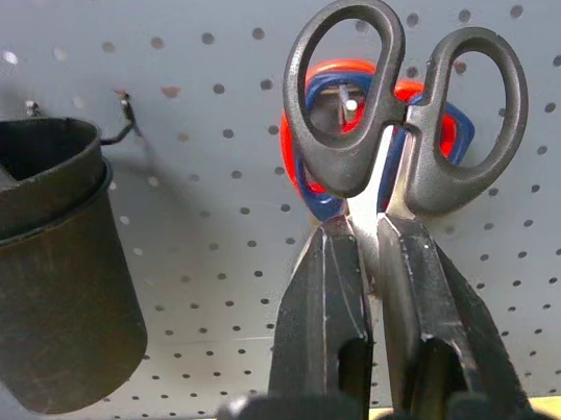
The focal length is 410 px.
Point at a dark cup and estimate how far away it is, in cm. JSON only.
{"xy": [50, 287], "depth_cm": 15.3}
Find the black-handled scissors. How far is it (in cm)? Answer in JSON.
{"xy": [405, 109], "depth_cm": 10.1}
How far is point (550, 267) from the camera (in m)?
0.27
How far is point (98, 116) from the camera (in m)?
0.21
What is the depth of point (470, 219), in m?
0.24
